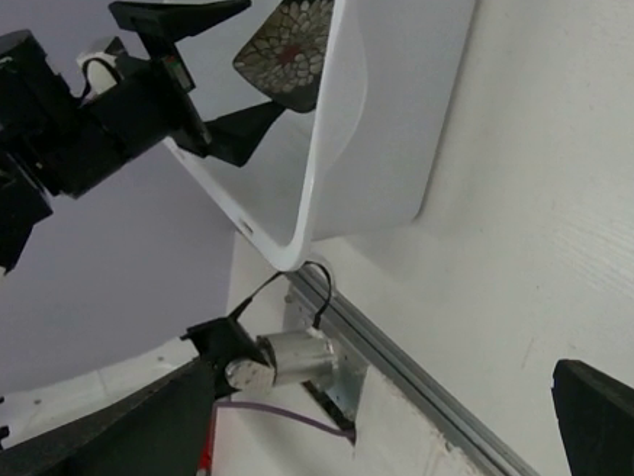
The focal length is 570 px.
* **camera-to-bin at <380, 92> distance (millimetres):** 431
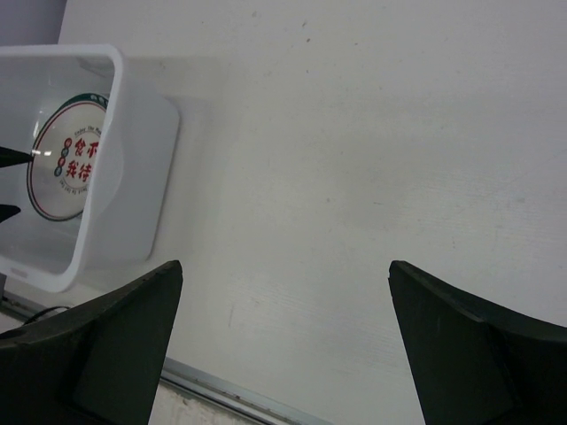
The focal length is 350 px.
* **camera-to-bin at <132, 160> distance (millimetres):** 460
